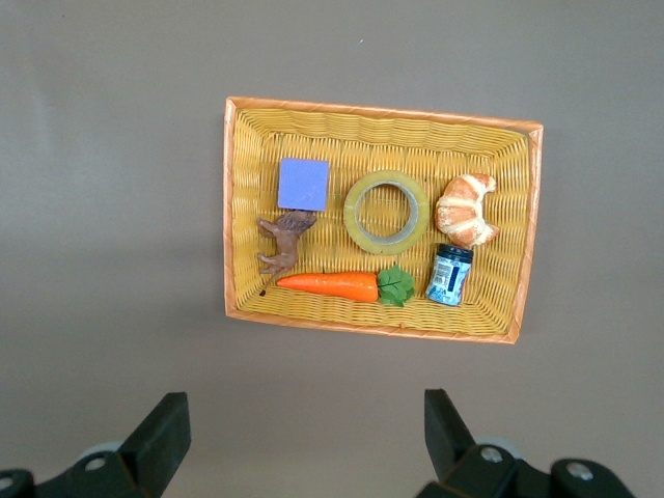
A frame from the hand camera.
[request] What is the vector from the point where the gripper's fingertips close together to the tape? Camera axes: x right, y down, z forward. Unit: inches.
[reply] (3.5, -2.7, 14.4)
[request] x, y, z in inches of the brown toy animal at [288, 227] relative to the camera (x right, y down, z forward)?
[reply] (-2.4, -1.2, 21.5)
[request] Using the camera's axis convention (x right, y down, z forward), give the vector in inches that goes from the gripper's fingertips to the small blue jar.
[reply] (6.6, -1.8, 14.6)
